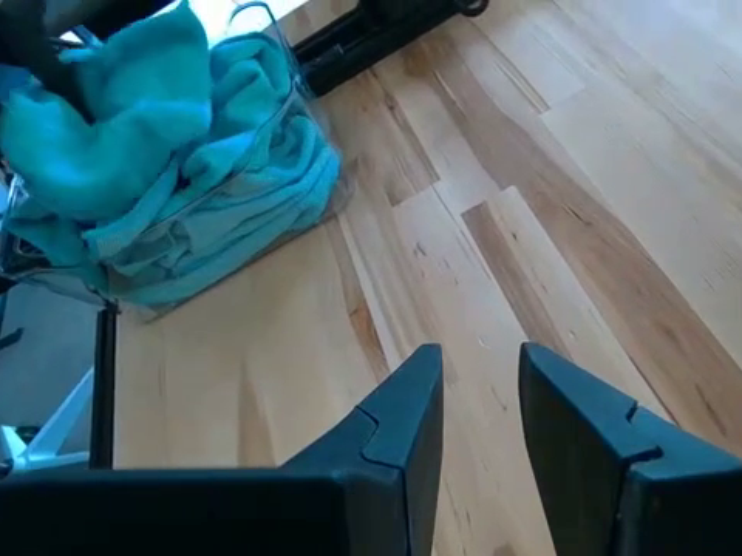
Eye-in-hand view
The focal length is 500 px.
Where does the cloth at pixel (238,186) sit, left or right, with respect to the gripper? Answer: Left.
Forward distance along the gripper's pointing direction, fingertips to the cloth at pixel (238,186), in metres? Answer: Approx. 0.260 m.
